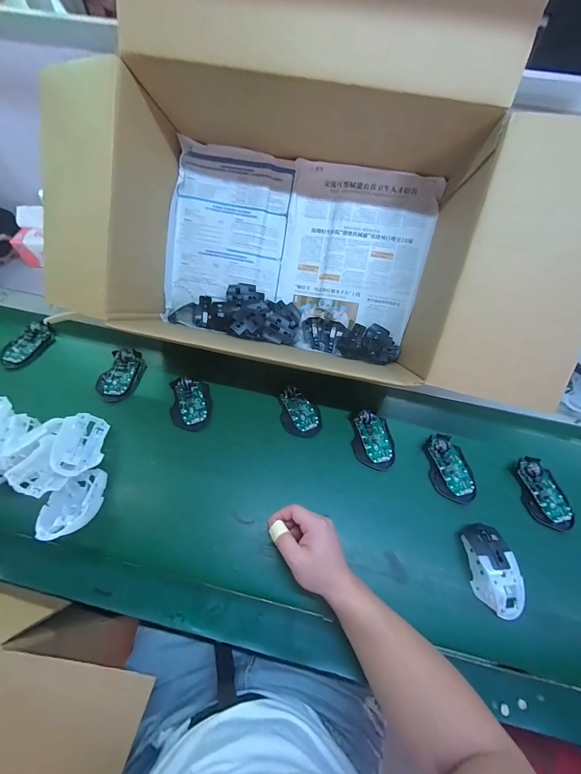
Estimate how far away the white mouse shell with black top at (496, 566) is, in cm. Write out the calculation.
Edge pixels: (475, 523), (511, 621)
Real size ≈ 15.1 cm
Size in pixels = √((511 − 475)² + (621 − 523)²) = 104 px
Focal length ≈ 300 px
Distance from the camera = focal length × real size ÷ size in pixels = 300 × 15.1 ÷ 104 = 43.6 cm
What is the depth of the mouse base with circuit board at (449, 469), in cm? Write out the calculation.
Edge pixels: (431, 435), (464, 504)
Real size ≈ 13.3 cm
Size in pixels = √((464 − 431)² + (504 − 435)²) = 76 px
Distance from the camera = focal length × real size ÷ size in pixels = 300 × 13.3 ÷ 76 = 52.5 cm
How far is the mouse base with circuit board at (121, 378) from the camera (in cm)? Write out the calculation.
Edge pixels: (135, 349), (107, 401)
Real size ≈ 11.7 cm
Size in pixels = √((135 − 107)² + (401 − 349)²) = 59 px
Distance from the camera = focal length × real size ÷ size in pixels = 300 × 11.7 ÷ 59 = 59.5 cm
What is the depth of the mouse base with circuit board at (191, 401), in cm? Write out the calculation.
Edge pixels: (191, 379), (191, 431)
Real size ≈ 9.9 cm
Size in pixels = 431 − 379 = 52 px
Distance from the camera = focal length × real size ÷ size in pixels = 300 × 9.9 ÷ 52 = 57.1 cm
